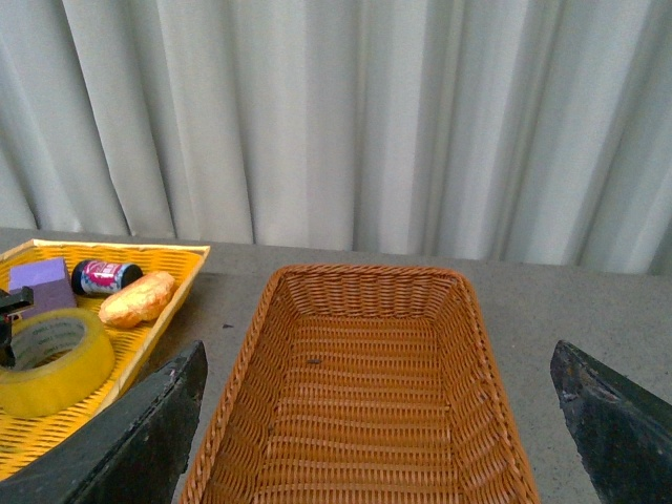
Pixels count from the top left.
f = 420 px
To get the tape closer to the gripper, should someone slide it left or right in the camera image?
Right

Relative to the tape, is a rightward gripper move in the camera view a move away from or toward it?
Away from

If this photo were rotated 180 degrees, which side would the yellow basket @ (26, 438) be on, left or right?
Right

